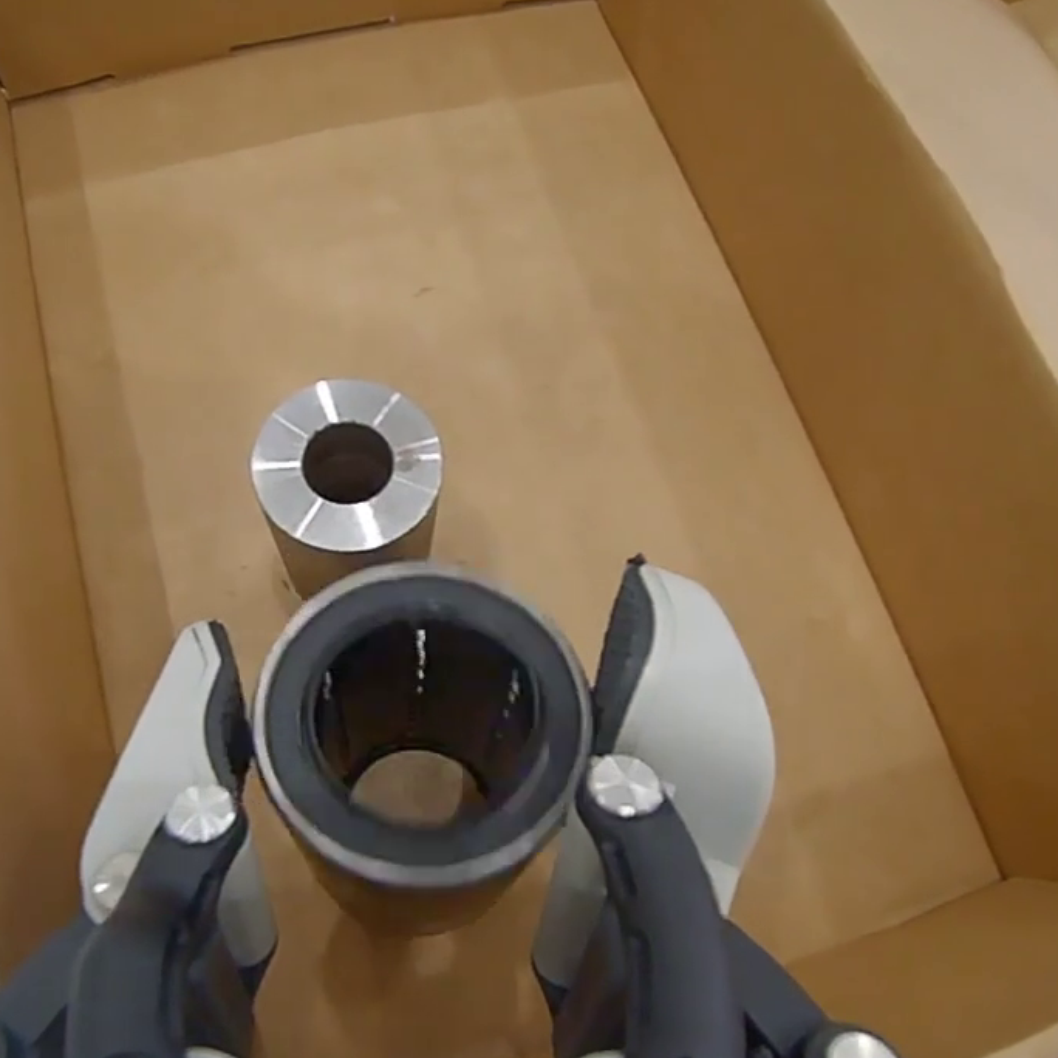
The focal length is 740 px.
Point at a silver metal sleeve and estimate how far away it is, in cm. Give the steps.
Pixel: (347, 543)
Edges: (260, 505), (439, 446)
Span in pixels = sqrt((439 - 260)**2 + (505 - 446)**2) = 188 px
Actual span ~ 3.6 cm
Distance = focal length * actual span / span in pixels = 740 * 3.6 / 188 = 14.2 cm
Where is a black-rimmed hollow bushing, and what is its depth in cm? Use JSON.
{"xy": [419, 860], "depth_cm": 9.8}
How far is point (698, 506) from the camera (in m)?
0.196
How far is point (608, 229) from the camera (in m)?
0.218
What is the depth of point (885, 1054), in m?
0.067
